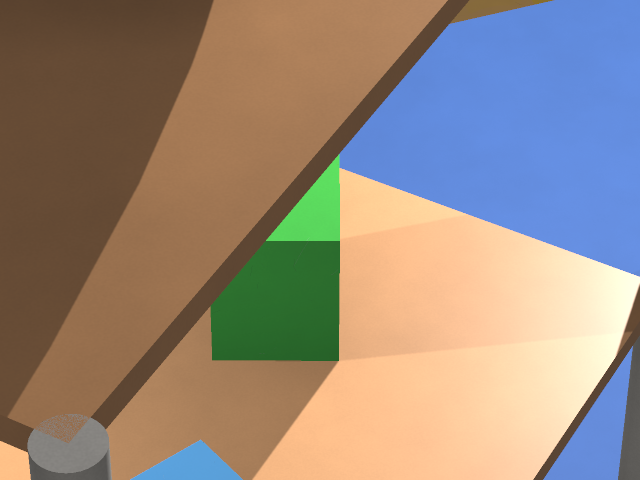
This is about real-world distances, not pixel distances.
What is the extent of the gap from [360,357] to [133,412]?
0.092 meters

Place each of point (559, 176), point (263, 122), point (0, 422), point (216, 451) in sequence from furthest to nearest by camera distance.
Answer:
1. point (559, 176)
2. point (216, 451)
3. point (263, 122)
4. point (0, 422)

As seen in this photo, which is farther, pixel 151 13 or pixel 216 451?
pixel 216 451

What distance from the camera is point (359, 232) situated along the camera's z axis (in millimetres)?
1101

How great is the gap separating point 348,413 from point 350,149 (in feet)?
1.896

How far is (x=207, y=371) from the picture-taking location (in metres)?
1.042

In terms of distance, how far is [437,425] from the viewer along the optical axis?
1021 millimetres

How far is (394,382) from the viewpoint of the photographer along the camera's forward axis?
1037mm

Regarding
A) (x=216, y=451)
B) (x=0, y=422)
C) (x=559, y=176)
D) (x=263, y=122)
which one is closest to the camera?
(x=0, y=422)

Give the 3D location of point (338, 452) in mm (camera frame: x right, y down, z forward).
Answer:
(7, 80, 1010)

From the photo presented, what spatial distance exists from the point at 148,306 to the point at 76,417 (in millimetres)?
41

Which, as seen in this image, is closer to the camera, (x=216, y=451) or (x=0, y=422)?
(x=0, y=422)

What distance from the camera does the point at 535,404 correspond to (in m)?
1.029

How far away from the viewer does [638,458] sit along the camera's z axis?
44.60 inches

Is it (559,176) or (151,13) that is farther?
(559,176)

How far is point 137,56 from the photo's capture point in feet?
2.403

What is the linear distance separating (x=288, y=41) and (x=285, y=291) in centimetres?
29.3

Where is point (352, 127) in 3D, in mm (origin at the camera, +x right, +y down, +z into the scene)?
(9, -30, 719)

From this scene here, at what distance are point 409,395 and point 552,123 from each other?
1.968 ft

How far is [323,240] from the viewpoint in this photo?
1.004 meters

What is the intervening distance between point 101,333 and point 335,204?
0.372 meters

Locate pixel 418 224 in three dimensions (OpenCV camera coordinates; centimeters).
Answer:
(4.0, -0.6, 110.5)

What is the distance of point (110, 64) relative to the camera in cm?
73.0
